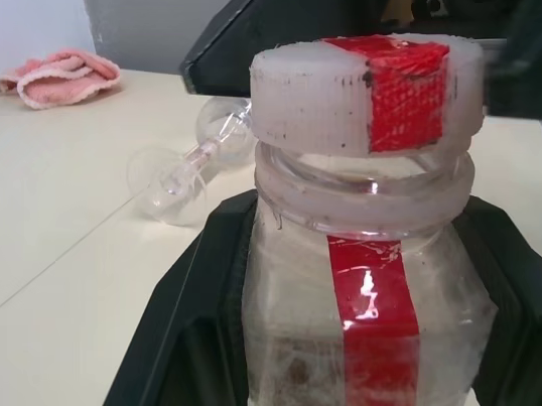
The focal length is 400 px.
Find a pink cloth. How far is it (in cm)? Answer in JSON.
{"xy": [63, 79], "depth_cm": 53.4}
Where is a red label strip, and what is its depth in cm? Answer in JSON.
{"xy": [379, 320], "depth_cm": 5.7}
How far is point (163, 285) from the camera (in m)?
0.064
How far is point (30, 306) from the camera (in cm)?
23.9
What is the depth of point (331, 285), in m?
0.061
